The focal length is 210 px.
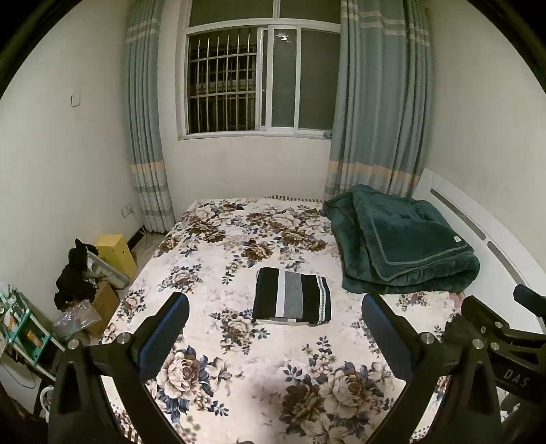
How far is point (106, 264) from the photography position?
3.815 ft

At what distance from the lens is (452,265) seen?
752mm

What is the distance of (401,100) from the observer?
3.896 ft

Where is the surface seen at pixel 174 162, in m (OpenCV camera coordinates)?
(-0.963, -0.676, 1.746)

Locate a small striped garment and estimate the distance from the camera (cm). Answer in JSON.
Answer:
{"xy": [292, 296], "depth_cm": 78.9}

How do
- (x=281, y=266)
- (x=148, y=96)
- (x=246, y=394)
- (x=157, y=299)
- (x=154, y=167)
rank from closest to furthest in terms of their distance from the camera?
(x=246, y=394)
(x=157, y=299)
(x=281, y=266)
(x=148, y=96)
(x=154, y=167)

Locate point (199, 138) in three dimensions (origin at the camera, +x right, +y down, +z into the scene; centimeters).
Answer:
(-66.1, -82.9, 161.2)

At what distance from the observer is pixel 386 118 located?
4.323 ft

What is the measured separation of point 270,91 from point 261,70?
8.27 inches

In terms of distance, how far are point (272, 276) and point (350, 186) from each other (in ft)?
3.784

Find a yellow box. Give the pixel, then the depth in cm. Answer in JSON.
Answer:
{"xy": [116, 251], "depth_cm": 131.2}

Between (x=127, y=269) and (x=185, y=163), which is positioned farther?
(x=185, y=163)

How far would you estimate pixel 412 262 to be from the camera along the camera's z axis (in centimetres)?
75.8

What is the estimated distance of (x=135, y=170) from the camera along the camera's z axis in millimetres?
1638

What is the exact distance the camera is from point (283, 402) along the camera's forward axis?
49.4 cm

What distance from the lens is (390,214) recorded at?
1.072 metres

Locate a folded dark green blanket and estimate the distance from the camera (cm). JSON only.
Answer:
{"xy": [403, 244], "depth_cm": 79.8}

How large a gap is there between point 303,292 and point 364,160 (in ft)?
4.160

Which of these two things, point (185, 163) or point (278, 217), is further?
point (185, 163)

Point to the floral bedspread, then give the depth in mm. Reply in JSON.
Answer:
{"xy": [239, 369], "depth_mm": 588}

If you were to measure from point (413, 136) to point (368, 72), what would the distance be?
0.639m
